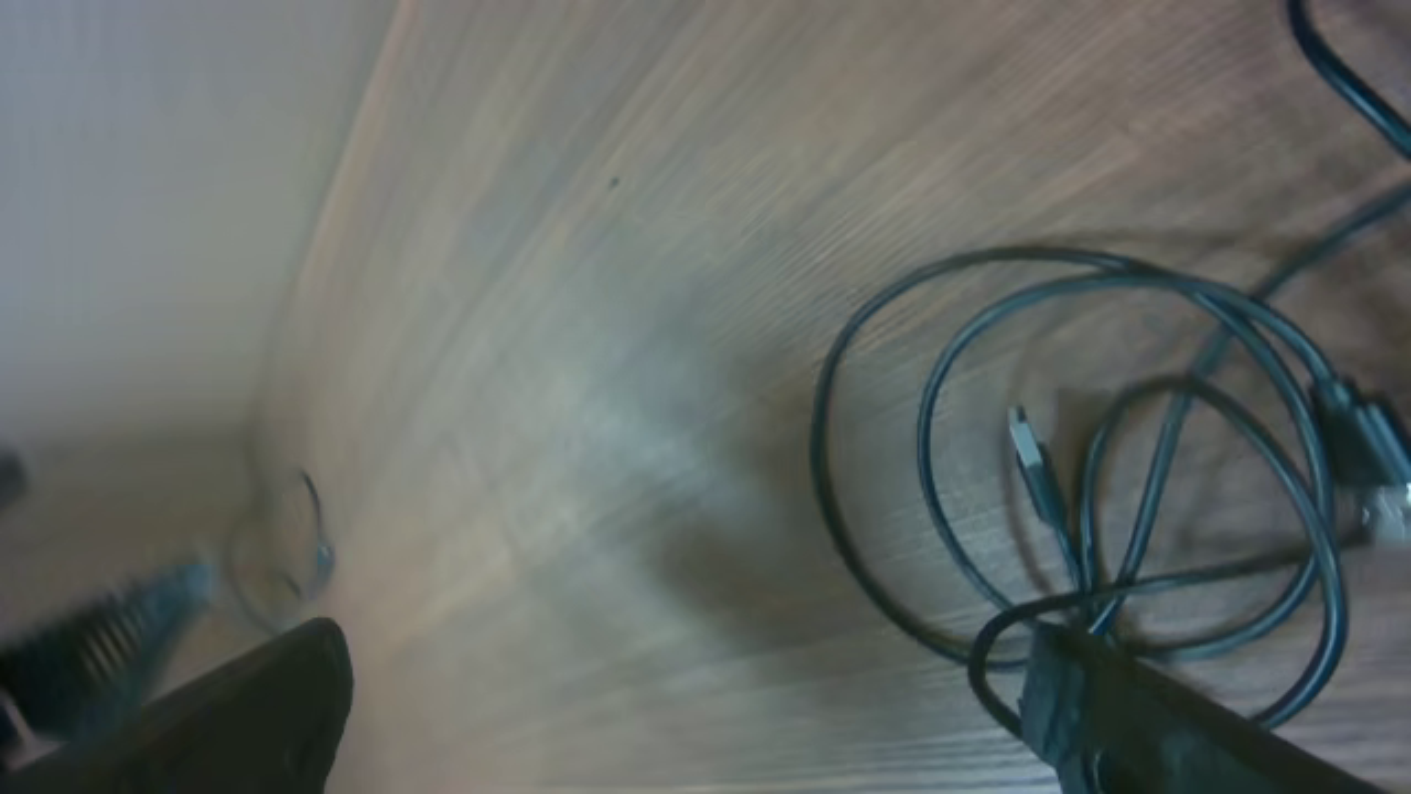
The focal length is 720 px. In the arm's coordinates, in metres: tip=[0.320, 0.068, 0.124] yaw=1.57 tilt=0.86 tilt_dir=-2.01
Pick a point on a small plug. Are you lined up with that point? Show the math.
Small plug: pixel (1030, 453)
Going straight down, the gripper lands at: (1059, 497)
Gap right in the image ≈ -0.006 m
Gap up in the image ≈ 0.012 m
Image right, in the arm's axes = (cos(yaw), sin(yaw)) = (cos(1.57), sin(1.57)) = (0.001, 1.000)
Image up, in the arm's axes = (-sin(yaw), cos(yaw)) = (-1.000, 0.001)
Move = gap right × image right + gap up × image up = -0.006 × (0.001, 1.000) + 0.012 × (-1.000, 0.001) = (-0.012, -0.006) m
New position = tip + move = (0.320, 0.068) + (-0.012, -0.006) = (0.308, 0.062) m
Length of the move = √((-0.012)² + (-0.006)²) = 0.013 m
Lined up (within 0.02 m)? 0.013 < 0.02, so yes
